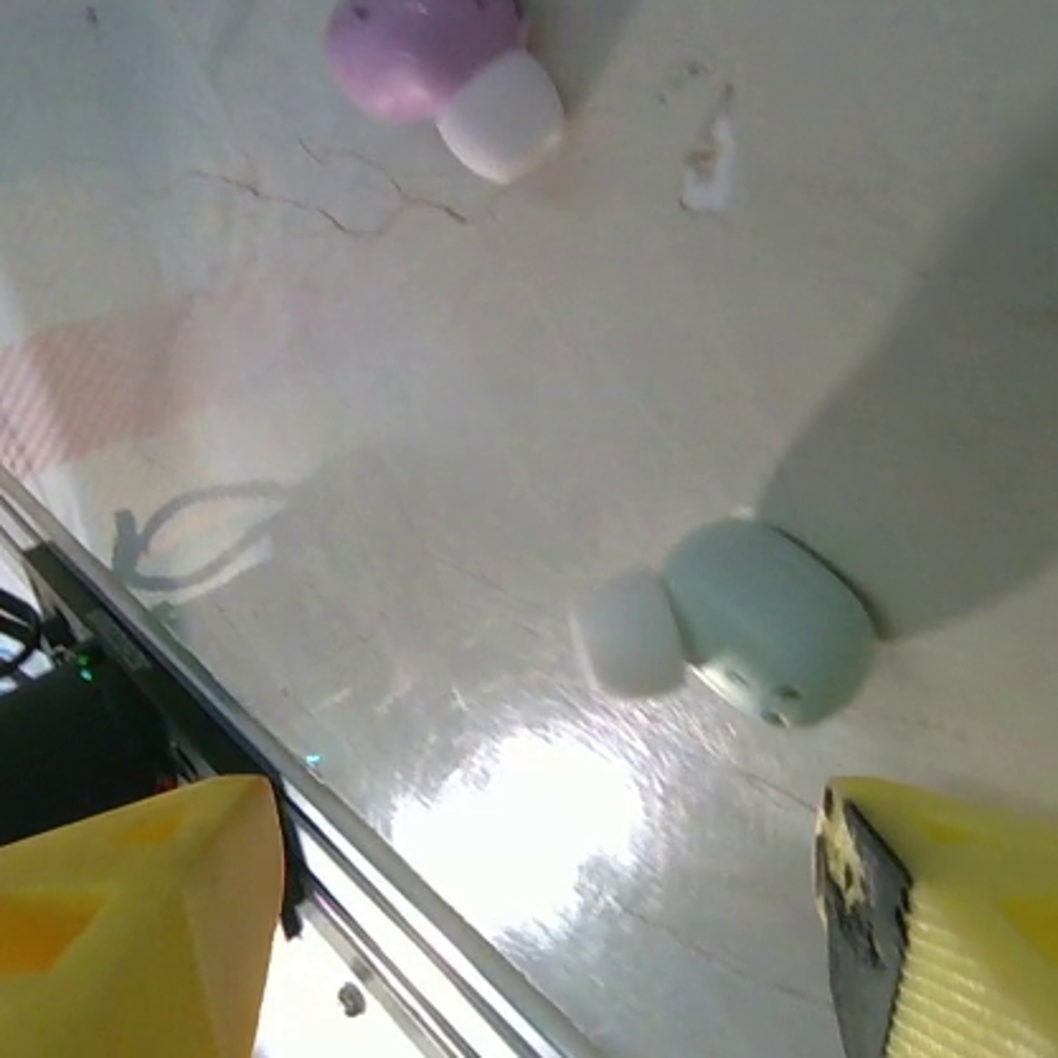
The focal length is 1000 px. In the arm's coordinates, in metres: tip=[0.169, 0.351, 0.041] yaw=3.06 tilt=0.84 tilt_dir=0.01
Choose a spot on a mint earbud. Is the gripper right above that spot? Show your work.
Mint earbud: at (759, 620)
Where the gripper would land: (751, 673)
Error right in the image ≈ 0.007 m
Error up in the image ≈ 0.017 m
Image right, in the arm's axes = (cos(yaw), sin(yaw)) = (cos(3.06), sin(3.06)) = (-0.997, 0.082)
Image up, in the arm's axes = (-sin(yaw), cos(yaw)) = (-0.082, -0.997)
Move = error right · image right + error up · image up = 0.007 · (-0.997, 0.082) + 0.017 · (-0.082, -0.997) = (-0.008, -0.016) m
New position = tip + move = (0.169, 0.351) + (-0.008, -0.016) = (0.161, 0.335) m
Distance to move = √((-0.008)² + (-0.016)²) = 0.018 m
Lined up (within 0.02 m)? 0.018 < 0.02, so yes
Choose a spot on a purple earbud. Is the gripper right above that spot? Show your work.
Purple earbud: at (430, 49)
Where the gripper would land: (751, 673)
Error right in the image ≈ -0.033 m
Error up in the image ≈ 0.063 m
Image right, in the arm's axes = (cos(yaw), sin(yaw)) = (cos(3.06), sin(3.06)) = (-0.997, 0.082)
Image up, in the arm's axes = (-sin(yaw), cos(yaw)) = (-0.082, -0.997)
Move = error right · image right + error up · image up = -0.033 · (-0.997, 0.082) + 0.063 · (-0.082, -0.997) = (0.028, -0.066) m
New position = tip + move = (0.169, 0.351) + (0.028, -0.066) = (0.197, 0.285) m
Distance to move = √(0.028² + (-0.066)²) = 0.072 m
Lined up (within 0.02 m)? 0.072 ≥ 0.02, so no
